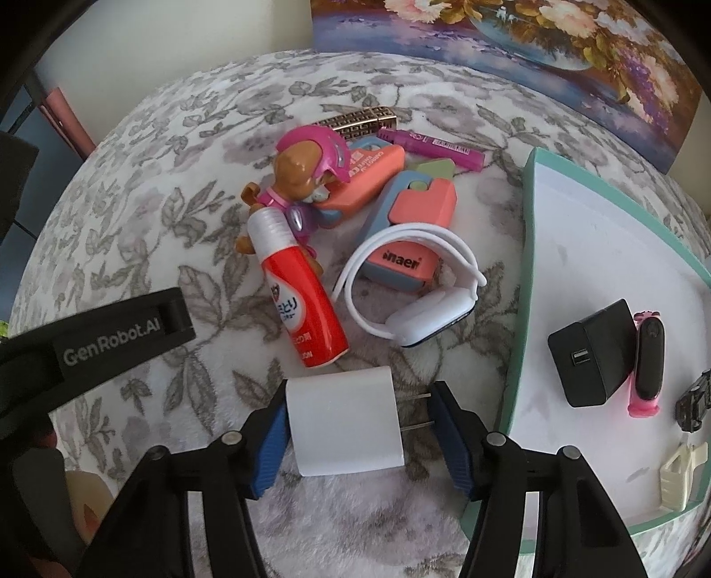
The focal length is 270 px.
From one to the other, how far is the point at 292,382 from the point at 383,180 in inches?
4.82

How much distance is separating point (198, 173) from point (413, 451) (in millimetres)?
265

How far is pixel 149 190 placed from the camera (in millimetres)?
194

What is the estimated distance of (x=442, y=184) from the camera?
0.138 meters

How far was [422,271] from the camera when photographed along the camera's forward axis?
121 mm

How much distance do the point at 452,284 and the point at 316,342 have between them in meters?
0.077

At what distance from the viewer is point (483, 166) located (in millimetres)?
166

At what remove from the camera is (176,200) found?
181 millimetres

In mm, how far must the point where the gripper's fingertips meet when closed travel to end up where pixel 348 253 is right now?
73

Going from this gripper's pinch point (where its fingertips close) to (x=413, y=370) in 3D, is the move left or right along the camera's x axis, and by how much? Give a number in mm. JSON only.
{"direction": "right", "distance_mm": 24}

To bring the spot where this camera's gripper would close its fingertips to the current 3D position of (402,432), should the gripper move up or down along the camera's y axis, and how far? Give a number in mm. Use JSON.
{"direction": "down", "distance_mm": 19}

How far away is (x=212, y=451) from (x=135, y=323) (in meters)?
0.047

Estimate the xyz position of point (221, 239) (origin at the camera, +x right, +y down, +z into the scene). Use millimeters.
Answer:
(-92, -49, 161)

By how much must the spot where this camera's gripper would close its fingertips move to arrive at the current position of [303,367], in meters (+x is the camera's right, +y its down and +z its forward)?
(-0.029, -0.009, 0.003)

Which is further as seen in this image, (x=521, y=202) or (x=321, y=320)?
(x=521, y=202)

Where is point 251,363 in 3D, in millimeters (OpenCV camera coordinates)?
(-57, 26, 134)

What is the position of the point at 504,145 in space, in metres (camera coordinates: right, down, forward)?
(0.121, -0.141, 0.174)

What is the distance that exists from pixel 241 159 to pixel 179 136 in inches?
5.90

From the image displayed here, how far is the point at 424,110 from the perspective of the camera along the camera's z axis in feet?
0.634

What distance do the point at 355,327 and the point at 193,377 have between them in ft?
0.324

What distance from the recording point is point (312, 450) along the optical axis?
0.096 m

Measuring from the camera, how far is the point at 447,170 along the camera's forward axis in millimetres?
154

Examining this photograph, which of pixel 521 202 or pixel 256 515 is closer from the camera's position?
pixel 256 515

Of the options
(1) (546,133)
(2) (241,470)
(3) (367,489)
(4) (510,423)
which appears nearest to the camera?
(2) (241,470)

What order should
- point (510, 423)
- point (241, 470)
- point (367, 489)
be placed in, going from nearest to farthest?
point (241, 470), point (510, 423), point (367, 489)

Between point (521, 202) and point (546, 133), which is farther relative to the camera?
point (546, 133)

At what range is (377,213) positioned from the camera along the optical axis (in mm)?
136
